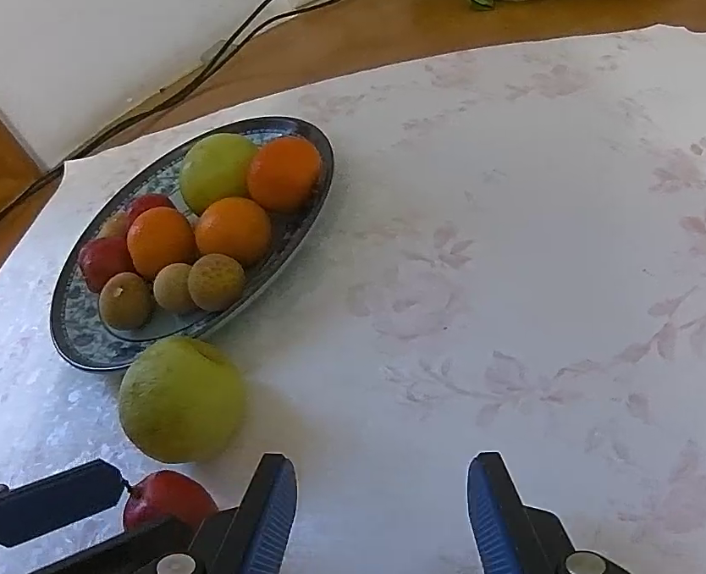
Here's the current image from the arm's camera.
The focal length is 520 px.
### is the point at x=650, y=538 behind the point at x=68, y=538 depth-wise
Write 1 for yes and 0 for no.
0

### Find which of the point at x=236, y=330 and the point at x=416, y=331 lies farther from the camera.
The point at x=236, y=330

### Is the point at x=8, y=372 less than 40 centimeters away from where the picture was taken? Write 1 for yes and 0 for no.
1

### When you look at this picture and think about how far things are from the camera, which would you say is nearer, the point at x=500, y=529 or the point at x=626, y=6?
The point at x=500, y=529

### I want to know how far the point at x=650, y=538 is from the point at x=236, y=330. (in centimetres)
Roughly 17.5 centimeters

